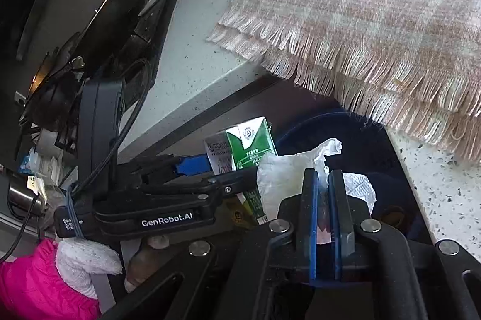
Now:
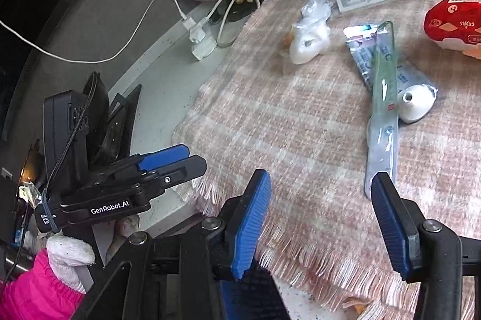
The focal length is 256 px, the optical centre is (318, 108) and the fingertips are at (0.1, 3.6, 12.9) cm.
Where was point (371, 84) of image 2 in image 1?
out of view
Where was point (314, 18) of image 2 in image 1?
out of view
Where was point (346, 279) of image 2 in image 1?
out of view
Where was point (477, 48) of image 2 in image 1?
out of view
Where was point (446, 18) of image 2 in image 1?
out of view
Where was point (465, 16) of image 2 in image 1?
out of view
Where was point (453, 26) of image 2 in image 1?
out of view
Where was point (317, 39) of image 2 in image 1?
out of view
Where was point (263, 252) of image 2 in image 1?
[376, 100]
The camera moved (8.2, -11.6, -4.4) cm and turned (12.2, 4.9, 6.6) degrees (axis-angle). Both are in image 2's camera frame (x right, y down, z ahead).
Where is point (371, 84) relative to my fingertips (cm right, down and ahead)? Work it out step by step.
In image 1: out of view, so can't triangulate
Depth ≈ 28.0 cm
Right of the camera = (x − centre x) × depth ÷ focal length = (371 − 318) × 28.0 ÷ 256 = 5.8 cm
Down from the camera = (y − centre y) × depth ÷ focal length = (84 − 108) × 28.0 ÷ 256 = -2.6 cm
Offset = (right, down, depth) − fingertips = (5.8, -2.6, 28.0) − (0.1, 3.6, 12.9) = (5.7, -6.2, 15.1) cm
Between the fingers? no
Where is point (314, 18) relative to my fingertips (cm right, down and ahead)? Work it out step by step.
In image 1: out of view, so can't triangulate
Depth ≈ 32.1 cm
Right of the camera ≈ -0.5 cm
Down from the camera ≈ -11.8 cm
Offset = (right, down, depth) − fingertips = (-0.5, -11.8, 32.1) − (0.1, 3.6, 12.9) = (-0.6, -15.4, 19.2) cm
Between the fingers? no
